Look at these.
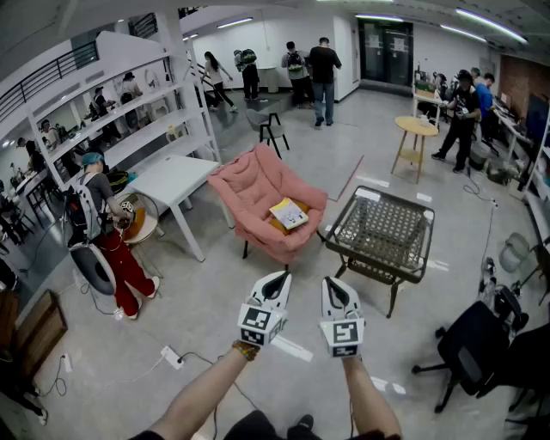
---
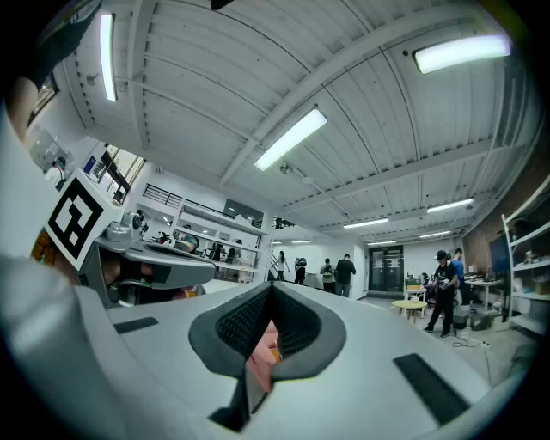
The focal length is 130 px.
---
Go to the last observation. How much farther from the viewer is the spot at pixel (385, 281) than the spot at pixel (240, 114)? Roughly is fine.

9 ft.

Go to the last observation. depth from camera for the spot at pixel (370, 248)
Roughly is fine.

17 ft.

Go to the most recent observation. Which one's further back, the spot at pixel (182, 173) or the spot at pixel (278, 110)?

The spot at pixel (182, 173).

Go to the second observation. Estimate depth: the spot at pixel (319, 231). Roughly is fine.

16 ft.

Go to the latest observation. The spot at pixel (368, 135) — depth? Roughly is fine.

5 ft.

